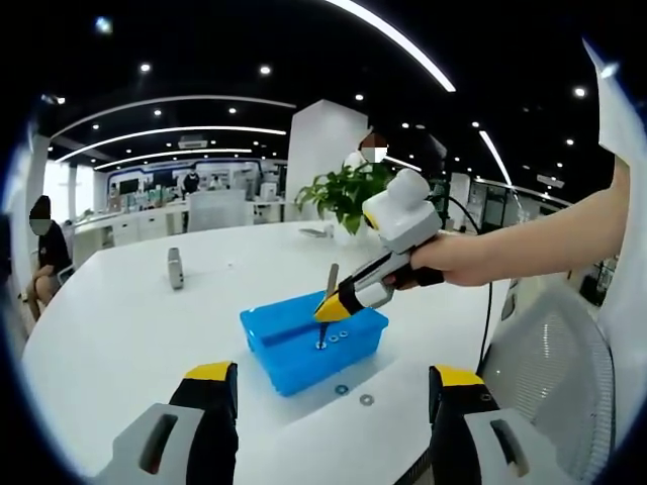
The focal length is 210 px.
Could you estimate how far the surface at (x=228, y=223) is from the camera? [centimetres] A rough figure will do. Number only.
150

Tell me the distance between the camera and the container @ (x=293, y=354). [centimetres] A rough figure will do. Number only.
27

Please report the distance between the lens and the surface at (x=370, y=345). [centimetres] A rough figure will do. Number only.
27

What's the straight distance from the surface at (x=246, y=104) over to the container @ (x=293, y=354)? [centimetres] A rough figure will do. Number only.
412

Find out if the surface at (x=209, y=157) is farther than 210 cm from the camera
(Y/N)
Y

